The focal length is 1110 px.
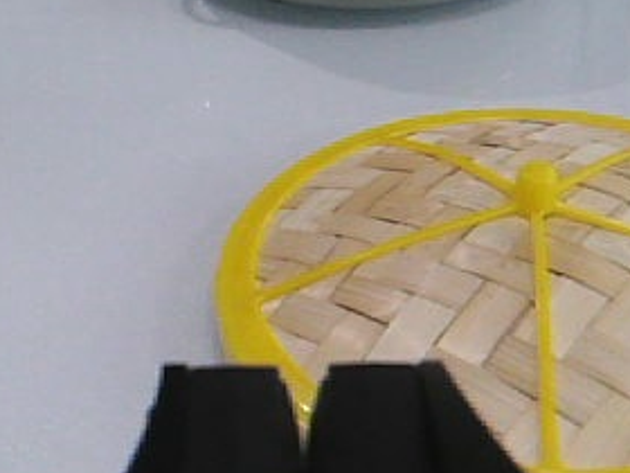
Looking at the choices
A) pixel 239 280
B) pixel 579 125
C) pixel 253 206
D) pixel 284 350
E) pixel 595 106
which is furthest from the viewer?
pixel 595 106

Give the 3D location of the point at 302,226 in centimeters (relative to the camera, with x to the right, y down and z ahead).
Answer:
(-0.4, -0.4, 39.6)

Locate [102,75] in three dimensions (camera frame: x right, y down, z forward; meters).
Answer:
(-0.108, -0.082, 0.557)

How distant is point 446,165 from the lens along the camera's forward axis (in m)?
0.411

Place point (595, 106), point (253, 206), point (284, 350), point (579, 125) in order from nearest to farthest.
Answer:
point (284, 350)
point (253, 206)
point (579, 125)
point (595, 106)

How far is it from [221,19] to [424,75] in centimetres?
13.2

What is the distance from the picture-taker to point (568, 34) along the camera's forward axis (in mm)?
574

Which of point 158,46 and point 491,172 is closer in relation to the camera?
point 491,172

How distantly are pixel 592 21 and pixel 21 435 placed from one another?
383mm

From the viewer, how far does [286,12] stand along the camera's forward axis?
61.3 cm

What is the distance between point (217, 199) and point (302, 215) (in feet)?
0.208

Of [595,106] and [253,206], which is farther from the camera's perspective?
[595,106]

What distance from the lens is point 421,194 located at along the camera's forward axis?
1.290ft

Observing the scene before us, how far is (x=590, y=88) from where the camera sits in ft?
1.718

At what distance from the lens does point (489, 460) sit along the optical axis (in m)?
0.096

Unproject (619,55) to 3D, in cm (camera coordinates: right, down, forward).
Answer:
(15.2, -9.0, 55.2)

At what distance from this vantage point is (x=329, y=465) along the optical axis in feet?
0.326

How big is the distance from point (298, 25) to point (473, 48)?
0.321 feet

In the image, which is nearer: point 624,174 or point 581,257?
point 581,257

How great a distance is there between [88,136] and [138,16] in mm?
135

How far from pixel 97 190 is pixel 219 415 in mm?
371

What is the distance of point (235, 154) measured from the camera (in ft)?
1.593

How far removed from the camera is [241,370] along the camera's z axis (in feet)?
0.362
